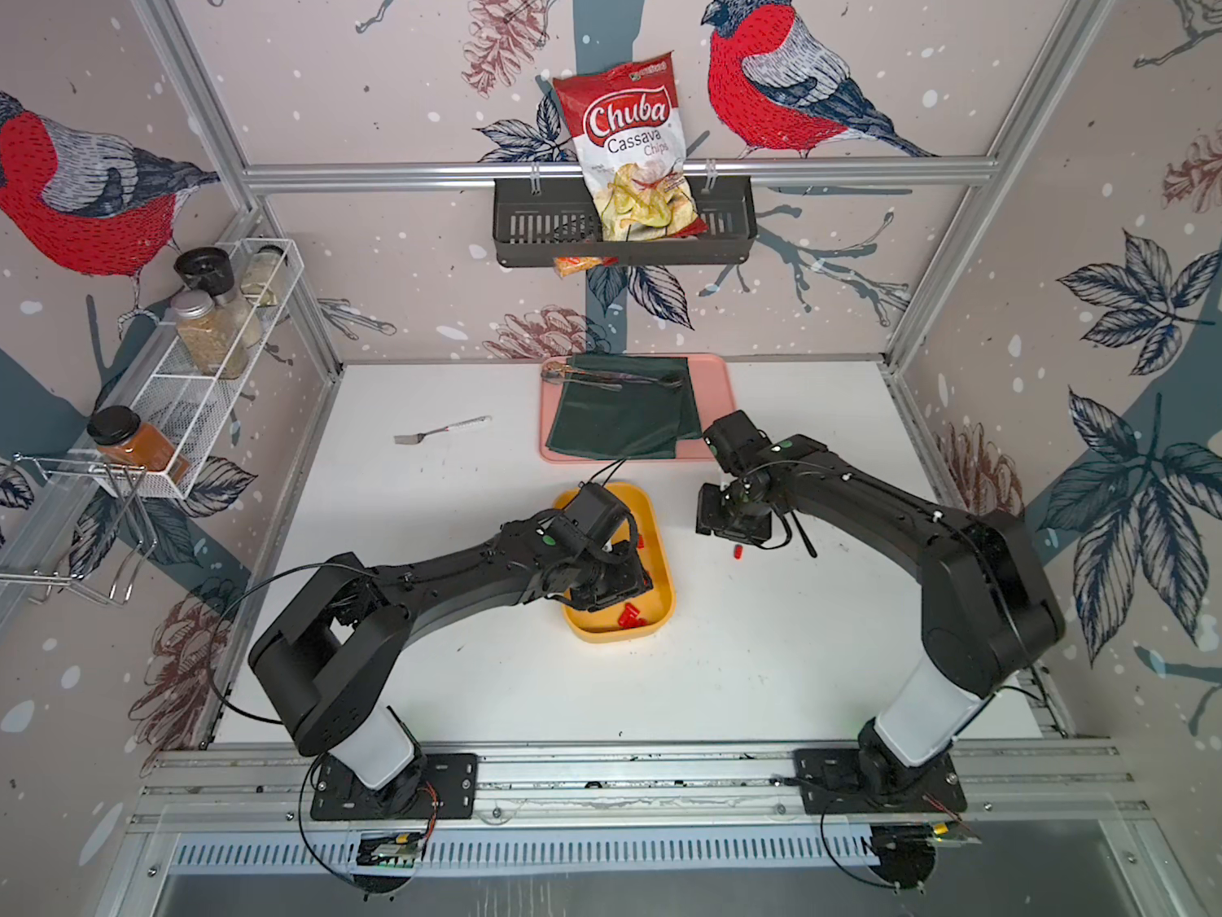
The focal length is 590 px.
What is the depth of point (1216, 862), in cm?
65.2
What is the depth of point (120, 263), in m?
0.74
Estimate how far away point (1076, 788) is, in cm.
74.8
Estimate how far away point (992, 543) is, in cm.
51.1
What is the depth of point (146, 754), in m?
0.76
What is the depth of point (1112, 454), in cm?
76.6
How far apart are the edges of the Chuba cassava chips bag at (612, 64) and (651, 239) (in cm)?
24.9
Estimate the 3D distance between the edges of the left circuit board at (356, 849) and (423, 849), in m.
0.08
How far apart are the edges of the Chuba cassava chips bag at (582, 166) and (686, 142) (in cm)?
16.0
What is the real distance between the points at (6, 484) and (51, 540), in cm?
7.7
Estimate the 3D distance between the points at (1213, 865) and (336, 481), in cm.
127.2
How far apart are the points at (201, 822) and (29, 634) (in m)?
0.31
